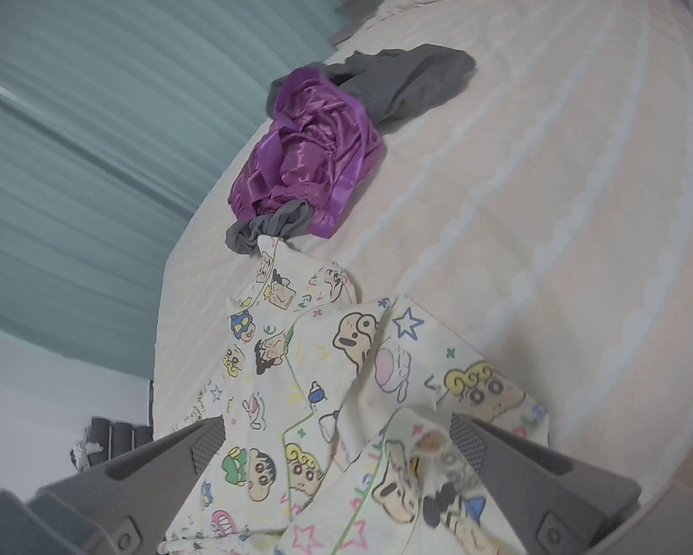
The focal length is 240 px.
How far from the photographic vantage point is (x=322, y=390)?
0.577 feet

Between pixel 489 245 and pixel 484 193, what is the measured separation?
0.177ft

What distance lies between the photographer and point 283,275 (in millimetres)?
283

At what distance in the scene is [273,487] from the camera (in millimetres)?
174

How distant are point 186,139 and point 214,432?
1581mm

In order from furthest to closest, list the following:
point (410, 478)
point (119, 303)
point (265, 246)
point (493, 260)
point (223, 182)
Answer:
1. point (119, 303)
2. point (223, 182)
3. point (265, 246)
4. point (493, 260)
5. point (410, 478)

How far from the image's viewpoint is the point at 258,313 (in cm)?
31.1

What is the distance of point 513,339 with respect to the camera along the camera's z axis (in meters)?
0.136

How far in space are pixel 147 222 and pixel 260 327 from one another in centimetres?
150.1

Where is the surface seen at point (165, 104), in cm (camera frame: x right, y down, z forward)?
(-95.0, -96.5, 95.1)

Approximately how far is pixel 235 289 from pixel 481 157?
0.405 m

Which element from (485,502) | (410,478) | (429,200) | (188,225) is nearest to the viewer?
(485,502)

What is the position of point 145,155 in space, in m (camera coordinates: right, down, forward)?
(-1.099, -0.713, 1.018)

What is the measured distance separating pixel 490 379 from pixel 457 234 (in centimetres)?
11.8

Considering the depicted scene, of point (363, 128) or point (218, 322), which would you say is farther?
point (218, 322)

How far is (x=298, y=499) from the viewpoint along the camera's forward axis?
0.504 ft

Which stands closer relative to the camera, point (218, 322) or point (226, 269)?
point (218, 322)

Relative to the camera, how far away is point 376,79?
0.280 metres

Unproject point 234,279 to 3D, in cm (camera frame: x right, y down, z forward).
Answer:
(-20.9, 0.1, 42.3)

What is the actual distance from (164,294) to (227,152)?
92.8 cm

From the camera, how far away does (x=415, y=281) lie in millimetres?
202

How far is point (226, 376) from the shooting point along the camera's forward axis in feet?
1.000

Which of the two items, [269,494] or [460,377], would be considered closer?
[460,377]
